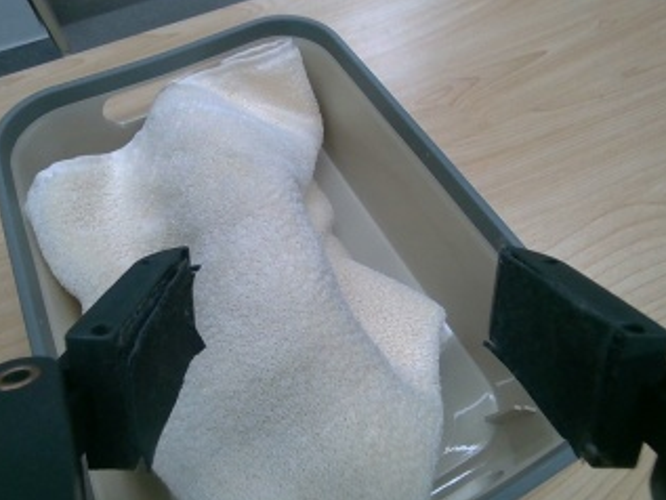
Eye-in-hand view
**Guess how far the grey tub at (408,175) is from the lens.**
24.7 cm

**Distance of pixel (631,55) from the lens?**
40.3 cm

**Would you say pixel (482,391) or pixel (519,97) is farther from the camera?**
pixel (519,97)

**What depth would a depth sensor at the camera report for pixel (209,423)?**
14.4 cm

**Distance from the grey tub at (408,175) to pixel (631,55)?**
29.0 cm

